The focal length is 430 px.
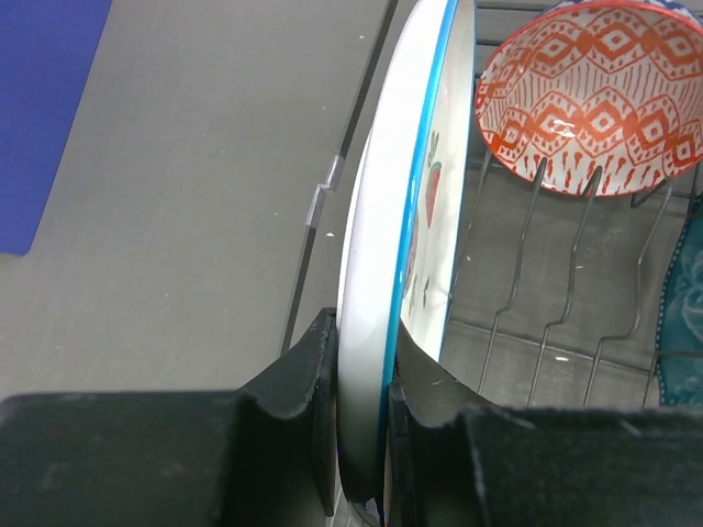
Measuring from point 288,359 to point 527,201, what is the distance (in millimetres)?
254

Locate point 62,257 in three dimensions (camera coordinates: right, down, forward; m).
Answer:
(-0.289, -0.007, 0.416)

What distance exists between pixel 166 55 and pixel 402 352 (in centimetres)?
43.4

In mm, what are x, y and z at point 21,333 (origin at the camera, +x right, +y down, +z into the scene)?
(-330, 68, 417)

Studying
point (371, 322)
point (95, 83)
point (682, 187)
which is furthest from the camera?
point (95, 83)

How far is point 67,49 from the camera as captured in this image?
41.7 cm

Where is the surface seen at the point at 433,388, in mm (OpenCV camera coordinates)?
(14, 23, 80)

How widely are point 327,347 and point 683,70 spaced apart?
0.226m

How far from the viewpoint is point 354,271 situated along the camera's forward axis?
0.283 feet

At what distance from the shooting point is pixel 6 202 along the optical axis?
1.306 ft

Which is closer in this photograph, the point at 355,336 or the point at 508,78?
the point at 355,336

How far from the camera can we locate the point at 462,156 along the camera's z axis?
0.756 ft

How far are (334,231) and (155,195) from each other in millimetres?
181

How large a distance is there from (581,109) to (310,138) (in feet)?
0.663

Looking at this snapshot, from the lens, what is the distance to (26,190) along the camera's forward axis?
41.2 cm

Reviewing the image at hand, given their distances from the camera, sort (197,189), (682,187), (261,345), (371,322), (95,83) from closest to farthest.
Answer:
(371,322)
(682,187)
(261,345)
(197,189)
(95,83)

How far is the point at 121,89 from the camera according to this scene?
42.6 centimetres

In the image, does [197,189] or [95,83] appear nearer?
[197,189]

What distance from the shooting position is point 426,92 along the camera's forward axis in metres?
0.090

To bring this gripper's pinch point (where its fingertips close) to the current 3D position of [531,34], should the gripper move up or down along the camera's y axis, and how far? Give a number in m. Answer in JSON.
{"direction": "up", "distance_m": 0.141}

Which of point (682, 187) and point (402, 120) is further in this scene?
point (682, 187)

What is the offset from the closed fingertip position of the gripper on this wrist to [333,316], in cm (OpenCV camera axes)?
(-0.8, -0.3, -1.5)

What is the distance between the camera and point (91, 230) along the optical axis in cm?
41.0

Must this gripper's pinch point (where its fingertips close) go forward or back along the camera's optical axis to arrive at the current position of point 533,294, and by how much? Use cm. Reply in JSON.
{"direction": "forward", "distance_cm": 14.3}

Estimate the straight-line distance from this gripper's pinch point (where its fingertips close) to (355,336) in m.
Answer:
0.063

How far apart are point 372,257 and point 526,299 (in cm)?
23.9

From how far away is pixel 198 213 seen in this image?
0.379 m
